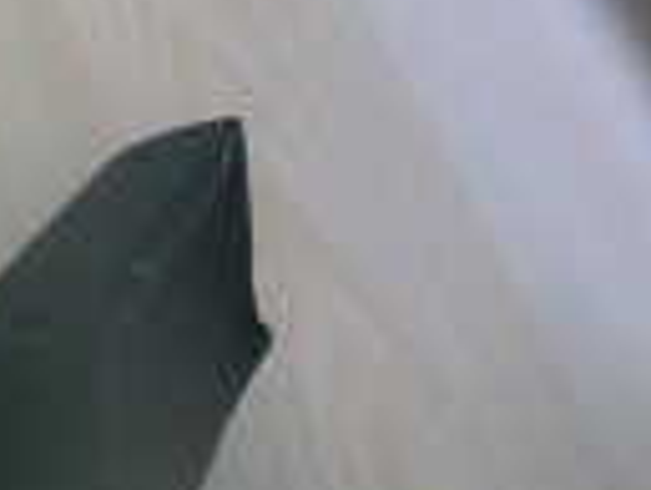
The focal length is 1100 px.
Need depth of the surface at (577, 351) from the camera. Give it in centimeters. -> 20.5 cm
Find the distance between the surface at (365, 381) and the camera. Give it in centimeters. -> 21.5 cm
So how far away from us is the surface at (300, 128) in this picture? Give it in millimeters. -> 232 mm
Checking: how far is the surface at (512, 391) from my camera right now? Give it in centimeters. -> 20.7 cm
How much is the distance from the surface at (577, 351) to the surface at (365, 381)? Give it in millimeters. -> 41 mm
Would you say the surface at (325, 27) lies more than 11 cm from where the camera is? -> Yes
